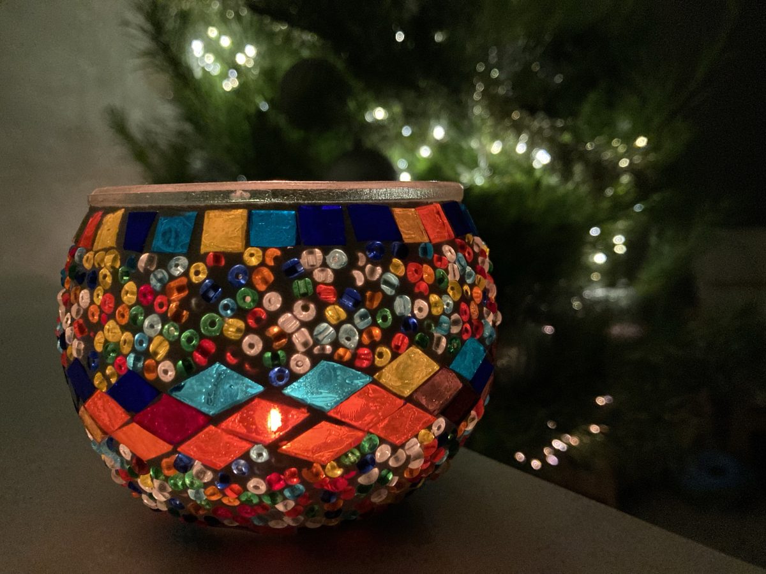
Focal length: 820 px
Operator: From the camera, how far is the orange glass tile at (264, 420)?
Robot: 18.1 cm
Operator: Depth of the mosaic glass candle holder at (277, 344) from the viewer?
Robot: 17.8 cm
Operator: Depth to the glass jar rim at (275, 192), please.
Robot: 18.4 cm
Operator: Estimate the distance between the camera and the yellow glass tile at (406, 372).
Robot: 18.8 cm
Operator: What is the Euclidean distance between the mosaic glass candle holder at (277, 344) and the orange glass tile at (264, 420)?
Robot: 1.7 cm
Operator: What distance separates point (247, 347) from the camera?
Robot: 17.8 cm
